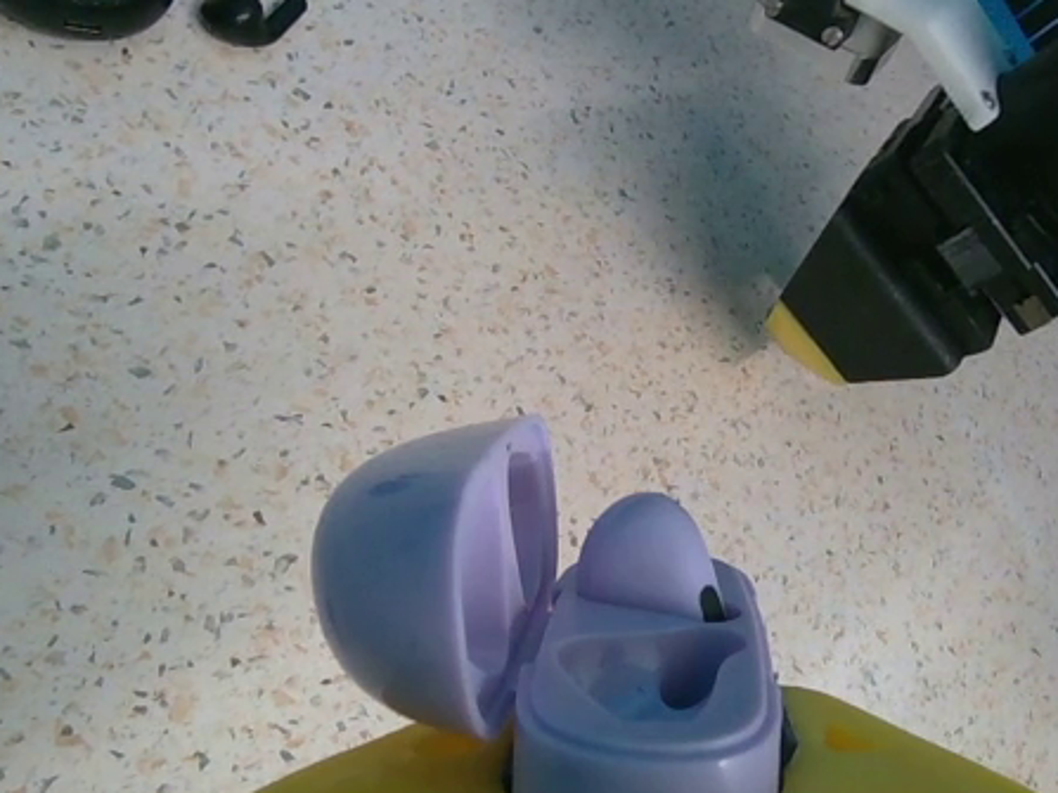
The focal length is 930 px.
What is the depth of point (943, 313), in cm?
27.3
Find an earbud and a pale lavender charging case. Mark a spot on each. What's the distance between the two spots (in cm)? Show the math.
Earbud: pixel (249, 17), depth ≈ 24.9 cm
Pale lavender charging case: pixel (644, 753), depth ≈ 6.1 cm
Gap across the image ≈ 16.7 cm
Depth gap = 24.9 − 6.1 = 18.8 cm
Total distance = √(gap across the image² + depth gap²) = √(16.7² + 18.8²) = 25.1 cm
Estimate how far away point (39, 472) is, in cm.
18.9
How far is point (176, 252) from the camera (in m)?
0.223
